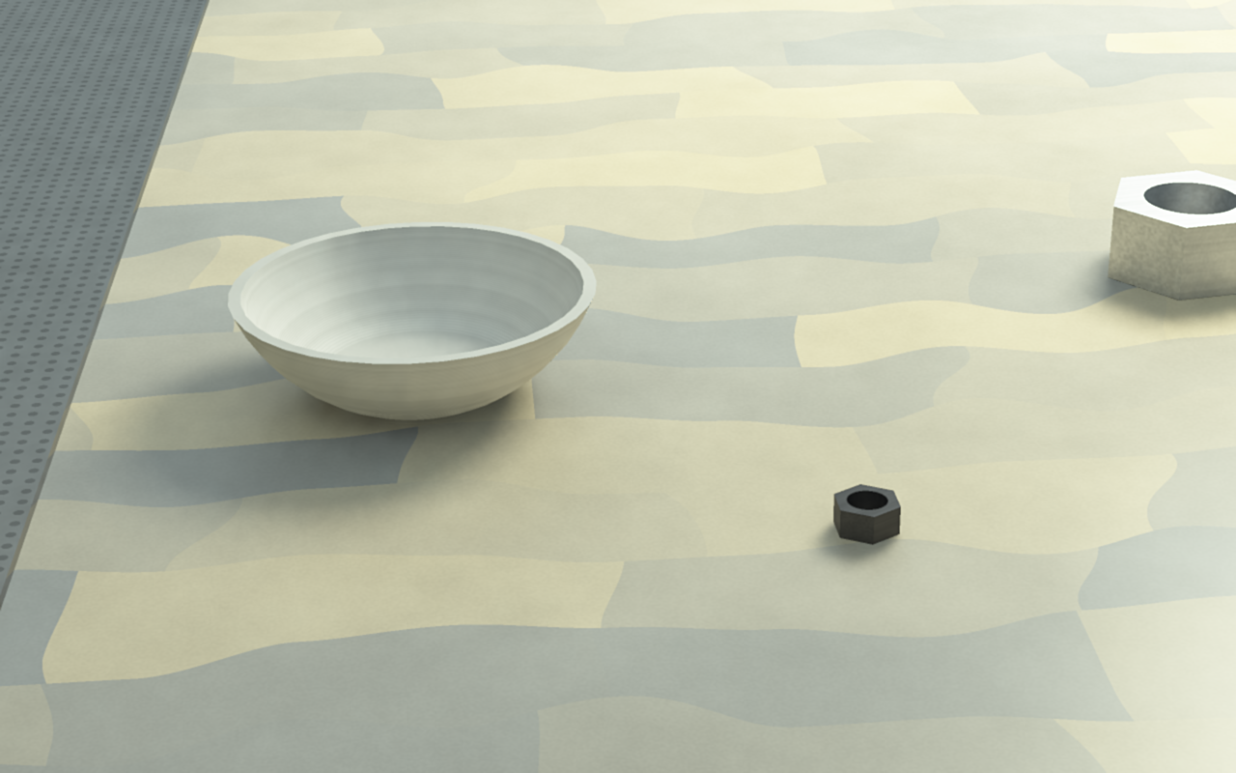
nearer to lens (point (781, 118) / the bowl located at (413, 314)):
The bowl located at (413, 314).
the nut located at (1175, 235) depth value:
58.1 cm.
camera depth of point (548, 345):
51.4 cm.
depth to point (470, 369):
50.2 cm.
